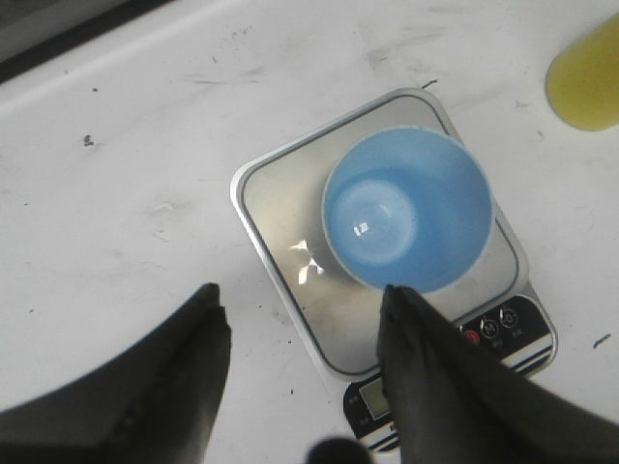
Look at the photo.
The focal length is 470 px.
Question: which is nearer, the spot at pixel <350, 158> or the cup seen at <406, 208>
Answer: The spot at pixel <350, 158>.

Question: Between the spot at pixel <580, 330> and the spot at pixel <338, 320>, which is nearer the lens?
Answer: The spot at pixel <338, 320>.

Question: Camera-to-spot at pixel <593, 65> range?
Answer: 30.0 centimeters.

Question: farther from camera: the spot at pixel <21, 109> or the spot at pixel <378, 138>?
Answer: The spot at pixel <21, 109>.

